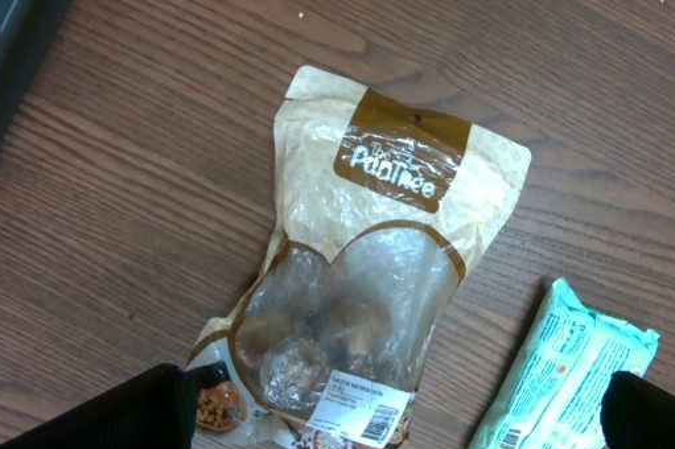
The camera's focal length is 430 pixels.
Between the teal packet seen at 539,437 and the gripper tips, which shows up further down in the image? The teal packet seen at 539,437 is further down in the image.
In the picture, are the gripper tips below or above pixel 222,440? In the picture, the gripper tips are above pixel 222,440.
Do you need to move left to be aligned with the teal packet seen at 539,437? no
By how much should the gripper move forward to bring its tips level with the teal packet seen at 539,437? Estimated 11.1cm.
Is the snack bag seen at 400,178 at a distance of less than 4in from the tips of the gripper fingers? no
